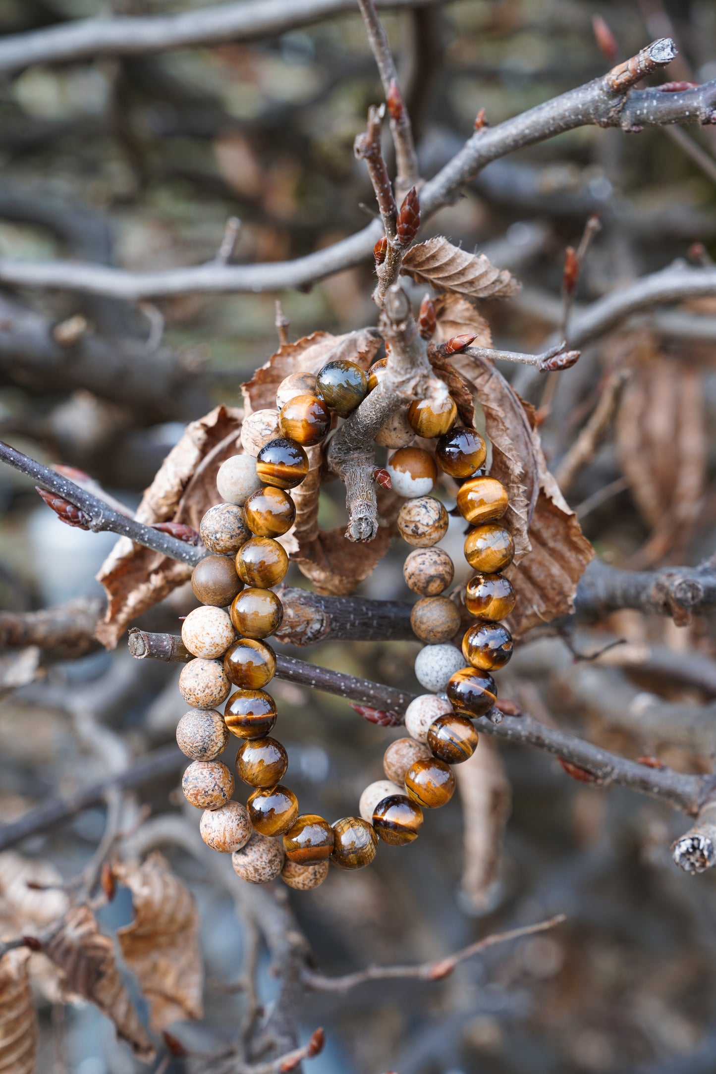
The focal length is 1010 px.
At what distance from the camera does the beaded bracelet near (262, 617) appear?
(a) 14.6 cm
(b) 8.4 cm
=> (a) 14.6 cm
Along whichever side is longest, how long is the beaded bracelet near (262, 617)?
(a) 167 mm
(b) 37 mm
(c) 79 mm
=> (c) 79 mm
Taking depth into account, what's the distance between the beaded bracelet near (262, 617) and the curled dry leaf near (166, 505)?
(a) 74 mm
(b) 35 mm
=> (b) 35 mm
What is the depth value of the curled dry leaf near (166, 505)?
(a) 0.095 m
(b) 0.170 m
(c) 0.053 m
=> (b) 0.170 m
